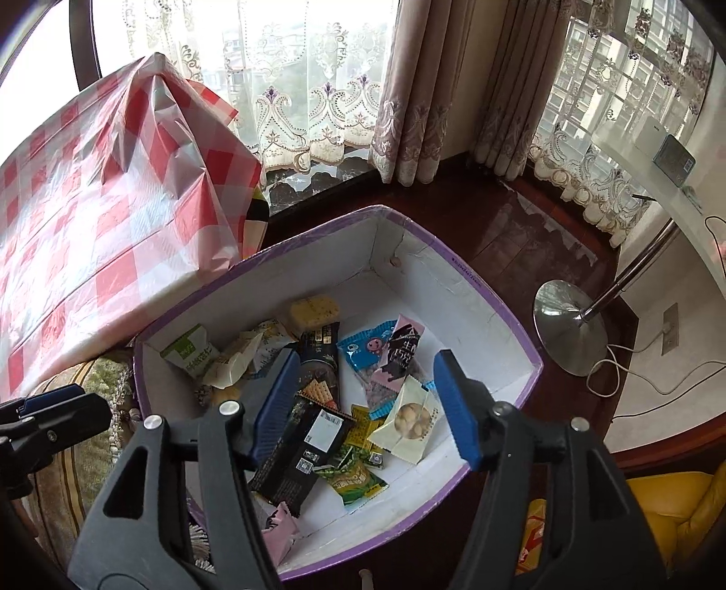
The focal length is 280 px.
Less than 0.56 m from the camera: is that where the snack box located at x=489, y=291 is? Yes
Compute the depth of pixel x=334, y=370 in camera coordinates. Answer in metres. 0.294 m or so.
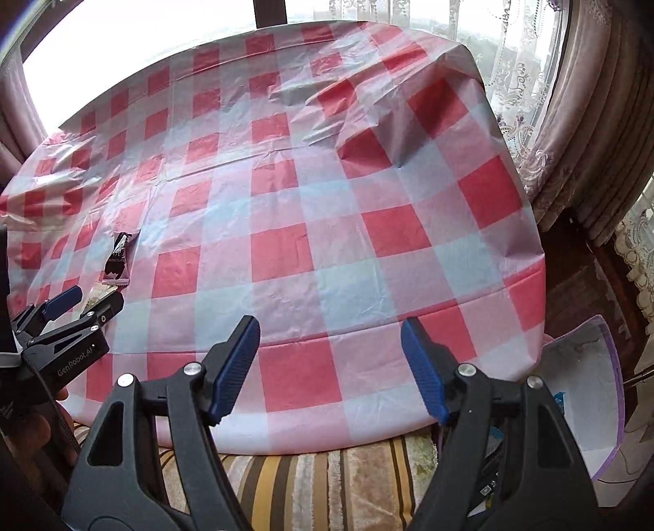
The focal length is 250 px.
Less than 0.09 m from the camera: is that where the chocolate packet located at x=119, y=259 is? No
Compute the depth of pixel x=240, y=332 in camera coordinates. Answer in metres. 0.099 m or so.
